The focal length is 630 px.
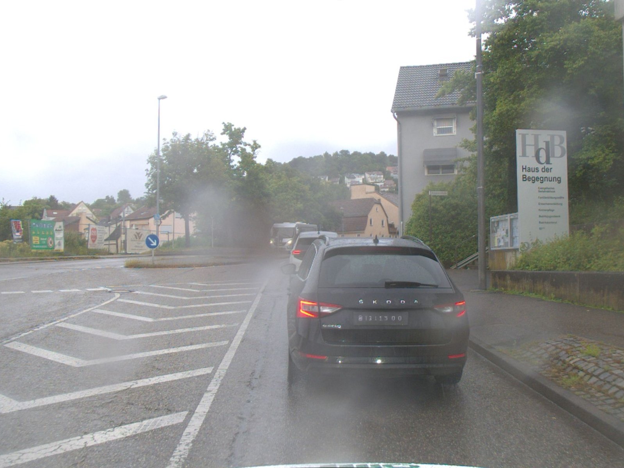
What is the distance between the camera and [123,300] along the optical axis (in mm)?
14284

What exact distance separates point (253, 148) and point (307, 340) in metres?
51.3

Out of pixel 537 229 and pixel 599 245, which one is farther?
pixel 537 229

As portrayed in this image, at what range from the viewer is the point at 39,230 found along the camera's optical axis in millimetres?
35574

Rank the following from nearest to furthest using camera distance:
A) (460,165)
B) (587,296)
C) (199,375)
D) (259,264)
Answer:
(199,375)
(587,296)
(259,264)
(460,165)

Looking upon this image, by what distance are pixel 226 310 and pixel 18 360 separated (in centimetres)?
507

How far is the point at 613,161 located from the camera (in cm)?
1844

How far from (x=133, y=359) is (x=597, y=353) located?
5.22m

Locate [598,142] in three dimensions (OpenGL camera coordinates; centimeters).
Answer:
(769, 234, -1661)

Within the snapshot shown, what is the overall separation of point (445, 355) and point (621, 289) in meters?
6.90

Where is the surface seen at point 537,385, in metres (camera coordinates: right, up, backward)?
(2.29, -1.46, -6.31)

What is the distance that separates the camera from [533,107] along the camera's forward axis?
53.5 ft

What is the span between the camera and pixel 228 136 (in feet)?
177

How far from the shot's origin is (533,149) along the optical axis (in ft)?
50.4

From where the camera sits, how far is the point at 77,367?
23.9ft

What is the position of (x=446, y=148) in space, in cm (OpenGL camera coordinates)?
(702, 425, -3261)

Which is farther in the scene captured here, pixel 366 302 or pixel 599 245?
pixel 599 245

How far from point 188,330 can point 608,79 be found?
15256 millimetres

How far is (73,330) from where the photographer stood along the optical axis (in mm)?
9994

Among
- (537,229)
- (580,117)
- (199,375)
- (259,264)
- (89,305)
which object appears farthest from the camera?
(259,264)

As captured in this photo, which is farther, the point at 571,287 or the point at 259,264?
the point at 259,264

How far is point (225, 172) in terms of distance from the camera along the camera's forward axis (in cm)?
4621

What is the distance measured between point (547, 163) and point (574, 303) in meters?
4.80
